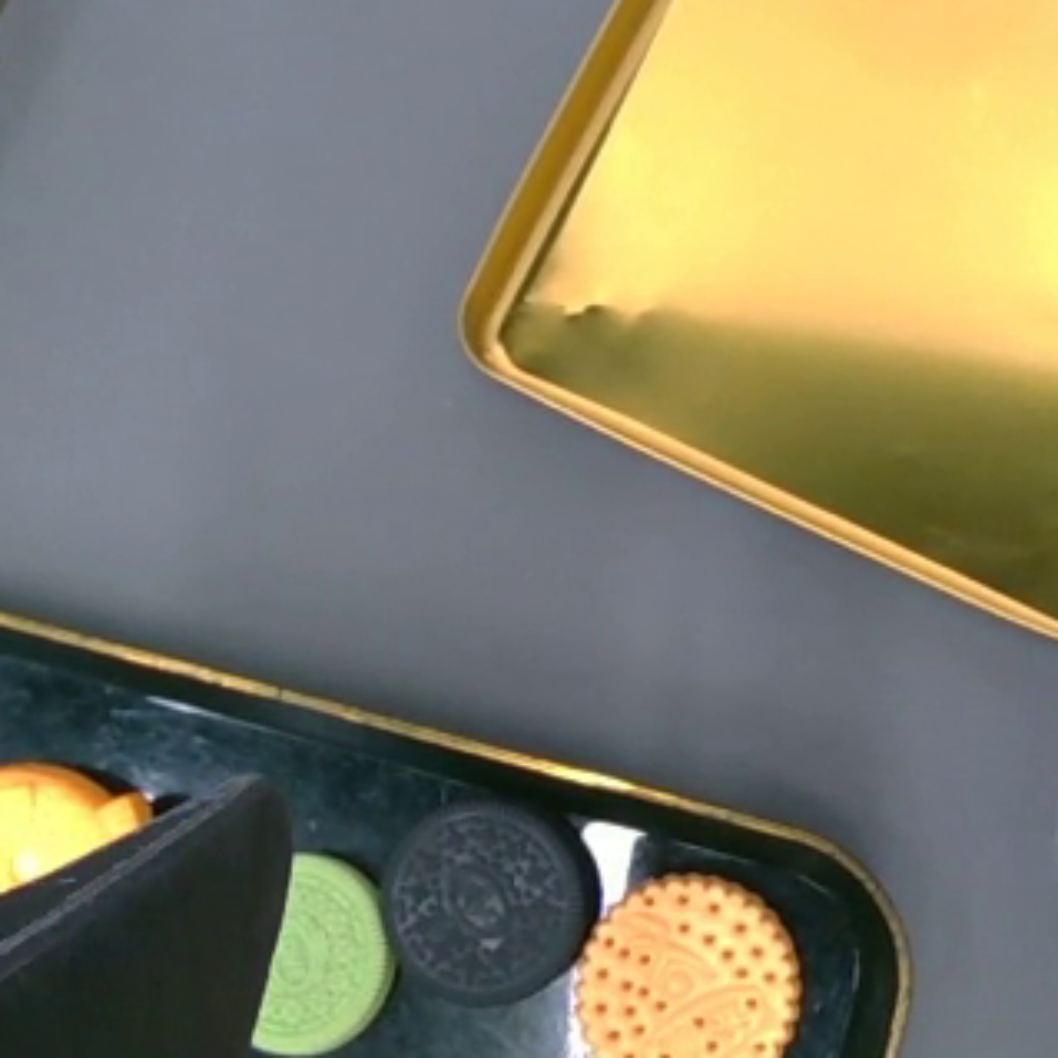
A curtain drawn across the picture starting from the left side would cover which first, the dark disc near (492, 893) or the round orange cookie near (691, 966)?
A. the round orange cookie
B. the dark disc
B.
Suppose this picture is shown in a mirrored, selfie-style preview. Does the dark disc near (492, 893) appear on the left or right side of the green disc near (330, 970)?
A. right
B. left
B.
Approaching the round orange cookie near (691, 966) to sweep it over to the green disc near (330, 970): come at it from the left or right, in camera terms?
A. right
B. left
A.
